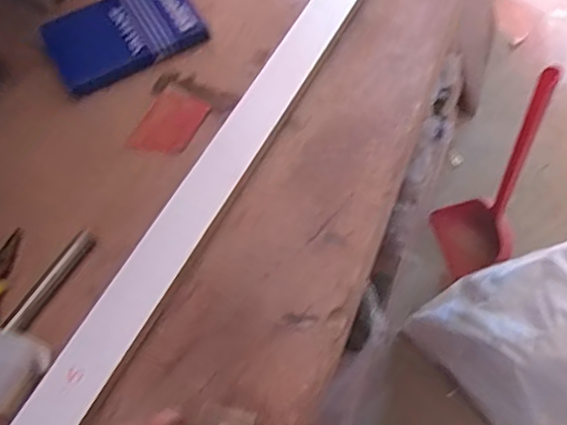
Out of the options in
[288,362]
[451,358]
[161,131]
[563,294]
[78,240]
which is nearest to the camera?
[288,362]

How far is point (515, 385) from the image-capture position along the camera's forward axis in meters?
1.226

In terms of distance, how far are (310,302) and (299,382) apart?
9.6 cm

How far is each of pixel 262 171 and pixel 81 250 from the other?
0.246m

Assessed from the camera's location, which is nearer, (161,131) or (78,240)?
(78,240)

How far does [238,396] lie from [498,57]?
165.6 cm

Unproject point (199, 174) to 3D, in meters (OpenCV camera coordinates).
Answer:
(-0.104, -0.050, 0.796)

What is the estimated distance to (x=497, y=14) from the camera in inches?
76.20

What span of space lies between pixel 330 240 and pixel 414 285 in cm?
80.0

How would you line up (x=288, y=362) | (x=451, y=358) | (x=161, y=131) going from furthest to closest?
(x=451, y=358) → (x=161, y=131) → (x=288, y=362)

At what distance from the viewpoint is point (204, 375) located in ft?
2.267

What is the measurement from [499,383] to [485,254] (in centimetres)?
36.9

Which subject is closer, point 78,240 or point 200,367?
point 200,367

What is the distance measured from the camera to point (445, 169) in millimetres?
1657

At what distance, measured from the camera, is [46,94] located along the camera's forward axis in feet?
3.065

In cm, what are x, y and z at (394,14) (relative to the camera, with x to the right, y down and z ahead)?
(17.8, -31.2, 89.7)

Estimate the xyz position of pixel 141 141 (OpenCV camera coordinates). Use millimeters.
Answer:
(-193, -101, 874)

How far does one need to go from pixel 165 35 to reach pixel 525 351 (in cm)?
94.3

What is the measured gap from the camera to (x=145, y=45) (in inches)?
36.24

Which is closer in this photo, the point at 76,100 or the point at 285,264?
the point at 285,264

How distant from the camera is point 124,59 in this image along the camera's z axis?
920mm

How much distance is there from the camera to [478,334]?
128.2 cm

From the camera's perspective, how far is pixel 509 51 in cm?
191.2
